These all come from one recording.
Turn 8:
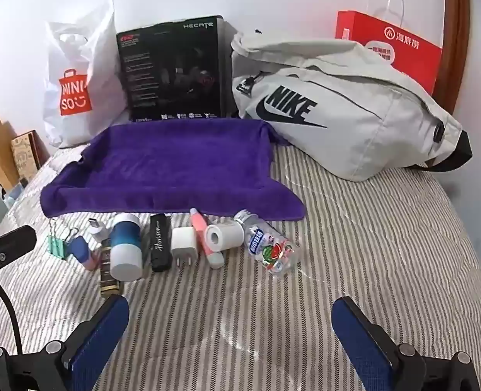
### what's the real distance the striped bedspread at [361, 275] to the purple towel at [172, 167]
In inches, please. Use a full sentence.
The striped bedspread at [361, 275] and the purple towel at [172, 167] are 12.4 inches apart.

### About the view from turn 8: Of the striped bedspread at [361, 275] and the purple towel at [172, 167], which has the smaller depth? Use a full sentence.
When the striped bedspread at [361, 275] and the purple towel at [172, 167] are compared by distance to the camera, the closer is the striped bedspread.

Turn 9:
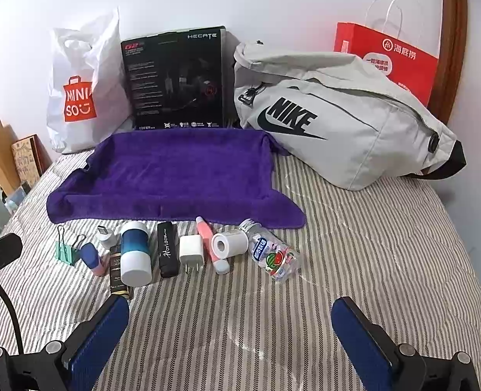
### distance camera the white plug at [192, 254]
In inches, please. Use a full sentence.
The camera sees the white plug at [192, 254] at a depth of 9.8 inches.

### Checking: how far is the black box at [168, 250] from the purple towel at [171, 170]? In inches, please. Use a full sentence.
In the real scene, the black box at [168, 250] and the purple towel at [171, 170] are separated by 6.9 inches, point to point.

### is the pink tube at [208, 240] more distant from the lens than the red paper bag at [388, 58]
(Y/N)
N

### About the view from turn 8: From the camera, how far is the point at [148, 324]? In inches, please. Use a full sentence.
The scene depth at the point at [148, 324] is 7.6 inches.

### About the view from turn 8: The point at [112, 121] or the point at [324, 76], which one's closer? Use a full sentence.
Of the point at [324, 76] and the point at [112, 121], the one in front from the camera's view is the point at [324, 76].

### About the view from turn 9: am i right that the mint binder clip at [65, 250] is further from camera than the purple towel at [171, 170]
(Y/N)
N

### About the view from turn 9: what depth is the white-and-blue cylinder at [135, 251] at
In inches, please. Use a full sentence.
From where the picture was taken, the white-and-blue cylinder at [135, 251] is about 9.3 inches away.

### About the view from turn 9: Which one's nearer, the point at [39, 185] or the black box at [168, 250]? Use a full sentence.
Between the point at [39, 185] and the black box at [168, 250], the one closer to the camera is the black box at [168, 250].

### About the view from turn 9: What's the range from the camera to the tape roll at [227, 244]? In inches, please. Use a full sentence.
Relative to the camera, the tape roll at [227, 244] sits at a depth of 9.8 inches.

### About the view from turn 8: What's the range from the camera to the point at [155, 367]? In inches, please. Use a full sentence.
Relative to the camera, the point at [155, 367] sits at a depth of 6.3 inches.

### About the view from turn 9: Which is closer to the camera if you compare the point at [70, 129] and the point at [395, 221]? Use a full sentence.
Measured from the camera, the closer of the point at [70, 129] and the point at [395, 221] is the point at [395, 221].

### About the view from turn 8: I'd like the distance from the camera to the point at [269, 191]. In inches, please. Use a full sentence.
In camera coordinates, the point at [269, 191] has a depth of 10.9 inches.

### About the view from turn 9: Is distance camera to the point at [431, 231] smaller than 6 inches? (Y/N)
N

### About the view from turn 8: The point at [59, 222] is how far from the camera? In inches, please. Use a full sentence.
The range from the camera to the point at [59, 222] is 11.6 inches.

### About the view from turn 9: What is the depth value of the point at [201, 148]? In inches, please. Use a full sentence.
Along the camera's viewing axis, the point at [201, 148] is 17.8 inches out.

